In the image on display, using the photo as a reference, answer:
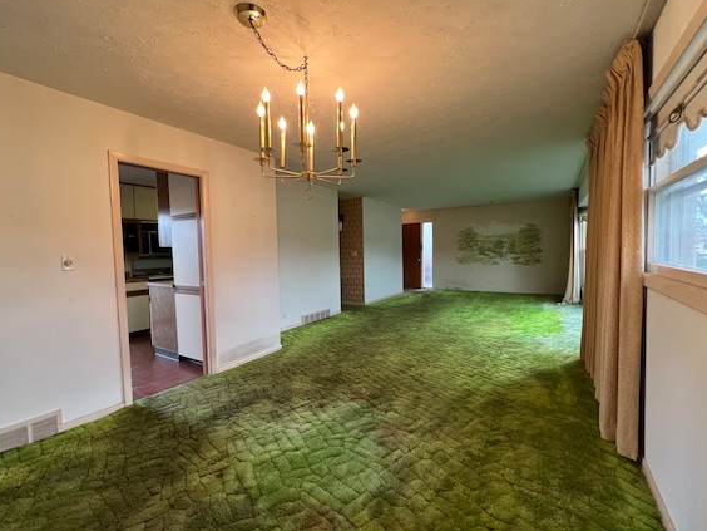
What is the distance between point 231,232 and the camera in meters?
3.59

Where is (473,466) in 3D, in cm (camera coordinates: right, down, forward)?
(67, 113, 188)

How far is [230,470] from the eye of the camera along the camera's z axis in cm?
189

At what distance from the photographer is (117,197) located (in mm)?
2656

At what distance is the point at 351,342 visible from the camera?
4463 millimetres

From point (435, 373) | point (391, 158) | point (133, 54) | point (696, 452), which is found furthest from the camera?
point (391, 158)

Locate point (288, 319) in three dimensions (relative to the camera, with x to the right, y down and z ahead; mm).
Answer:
(-1043, 871, 5370)

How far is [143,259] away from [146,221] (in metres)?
0.80

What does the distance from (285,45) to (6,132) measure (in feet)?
6.19

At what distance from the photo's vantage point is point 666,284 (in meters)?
1.50

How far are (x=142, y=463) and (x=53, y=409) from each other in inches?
36.6

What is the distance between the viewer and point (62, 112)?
7.68ft

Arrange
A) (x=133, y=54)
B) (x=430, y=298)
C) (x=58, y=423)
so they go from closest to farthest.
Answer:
(x=133, y=54), (x=58, y=423), (x=430, y=298)

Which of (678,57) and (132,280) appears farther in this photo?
(132,280)

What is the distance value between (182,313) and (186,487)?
7.55 feet

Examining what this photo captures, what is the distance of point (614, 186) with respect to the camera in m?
2.00

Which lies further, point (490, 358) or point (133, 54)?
point (490, 358)

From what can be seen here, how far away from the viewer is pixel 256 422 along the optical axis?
2415 mm

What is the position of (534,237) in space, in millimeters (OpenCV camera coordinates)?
(4500, -684, 8345)

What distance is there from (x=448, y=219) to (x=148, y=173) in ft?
24.0

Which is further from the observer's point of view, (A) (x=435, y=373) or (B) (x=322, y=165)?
(B) (x=322, y=165)

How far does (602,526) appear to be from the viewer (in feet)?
4.82

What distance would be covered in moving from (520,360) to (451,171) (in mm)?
2816
